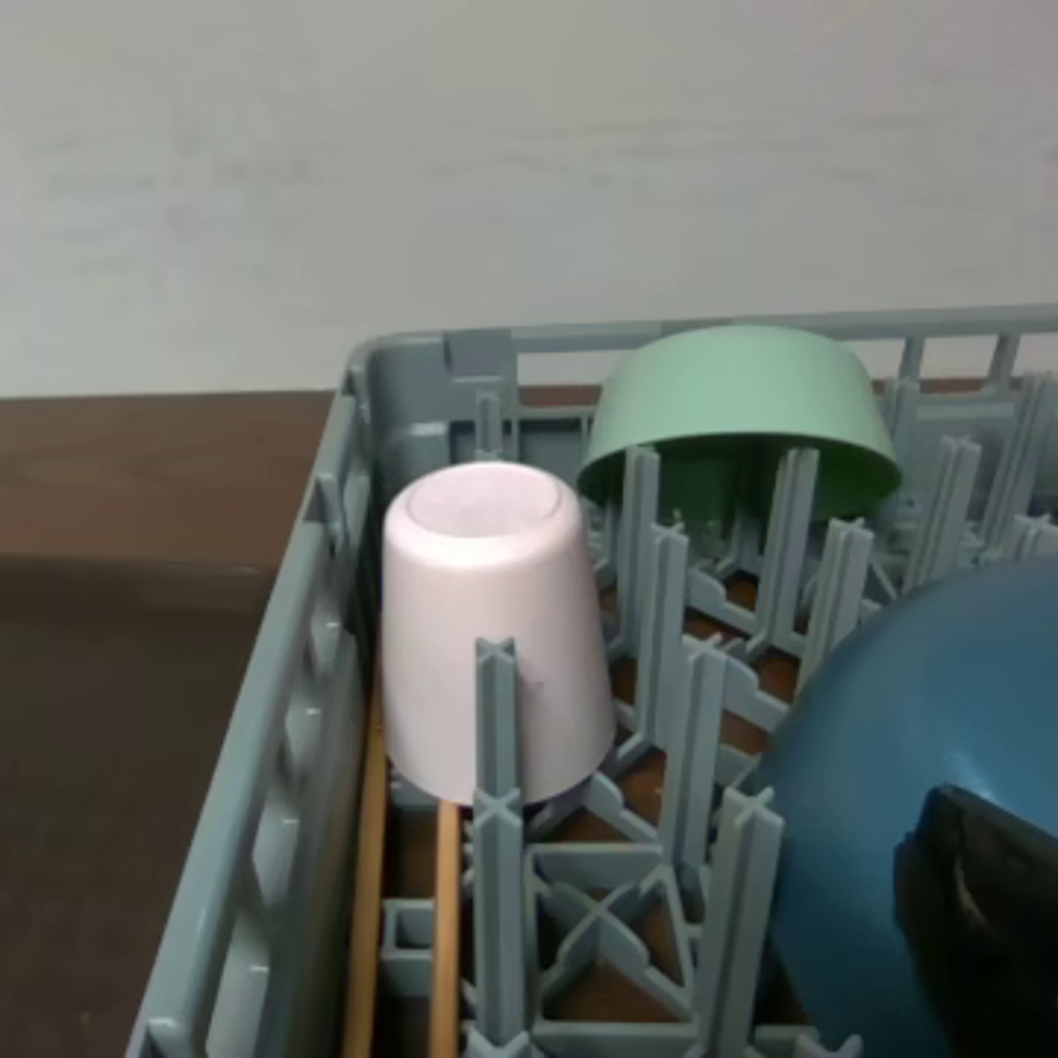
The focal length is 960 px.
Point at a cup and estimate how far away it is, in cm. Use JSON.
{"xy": [489, 574], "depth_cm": 25.3}
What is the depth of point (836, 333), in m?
0.402
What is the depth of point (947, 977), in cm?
8.8
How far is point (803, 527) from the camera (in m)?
0.334
